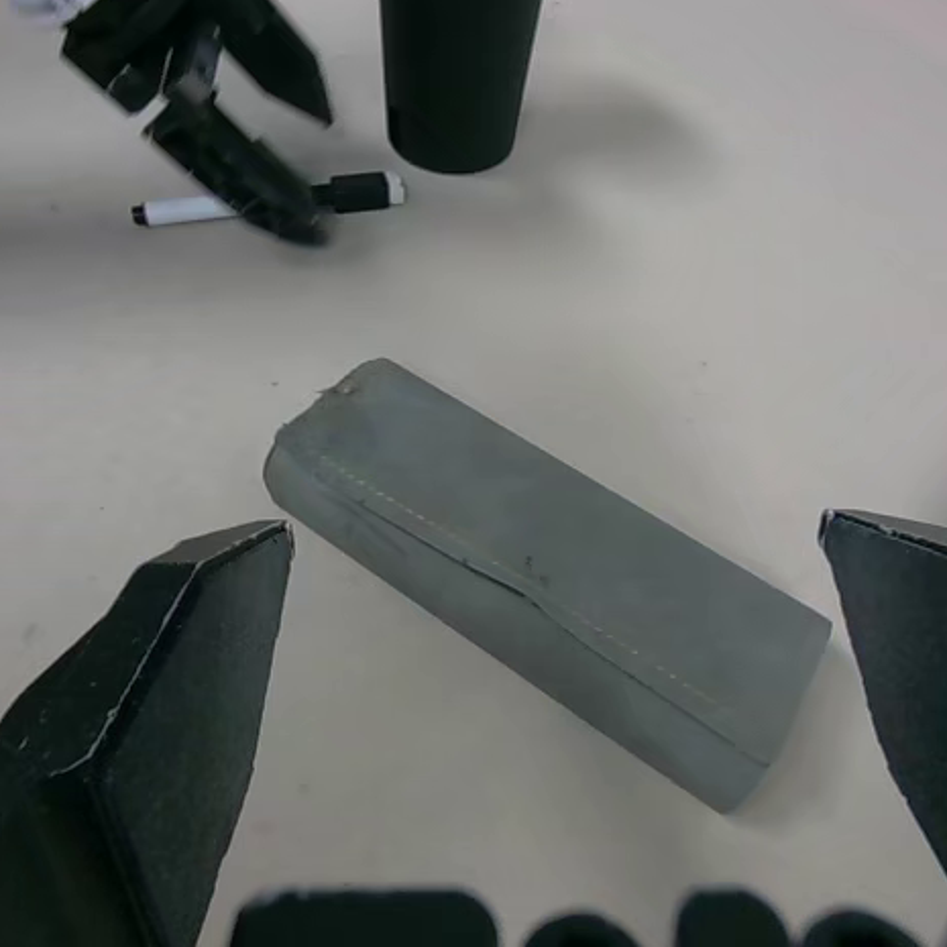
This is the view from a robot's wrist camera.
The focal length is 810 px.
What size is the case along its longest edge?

0.158 m

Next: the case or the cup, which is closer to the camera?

The case

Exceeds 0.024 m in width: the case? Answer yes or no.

Yes

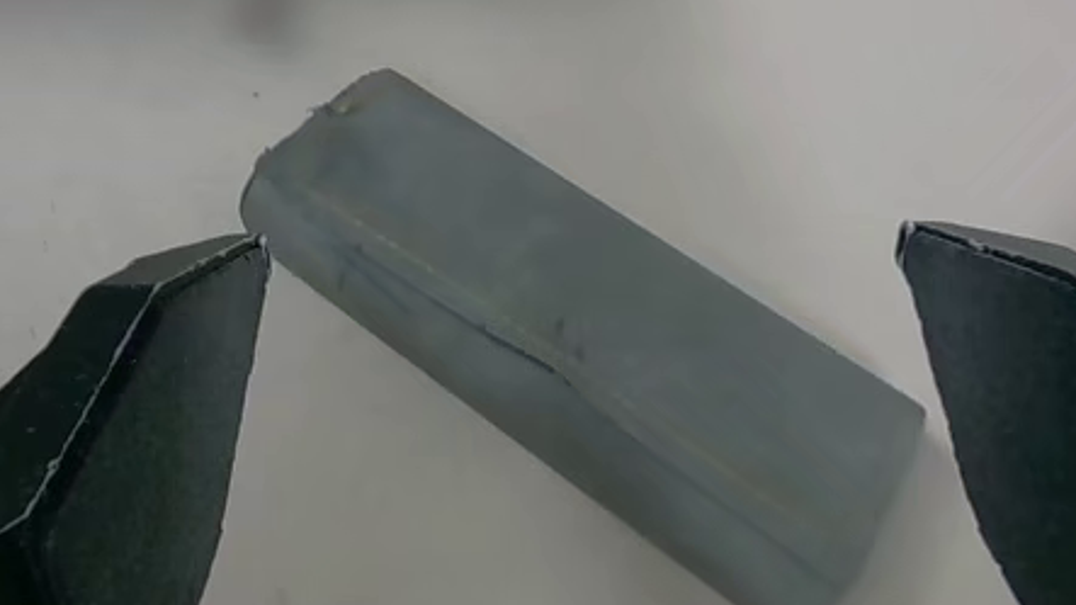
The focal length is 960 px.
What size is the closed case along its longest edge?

0.157 m

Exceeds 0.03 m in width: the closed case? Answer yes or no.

Yes

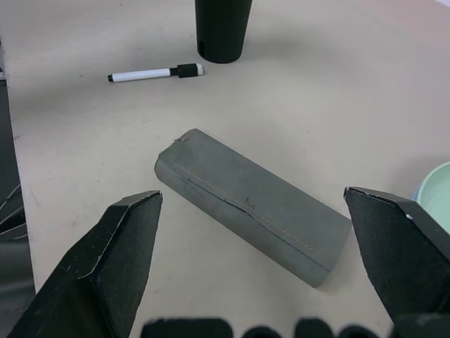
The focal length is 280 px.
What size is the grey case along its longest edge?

0.159 m

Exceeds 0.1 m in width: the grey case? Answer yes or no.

No

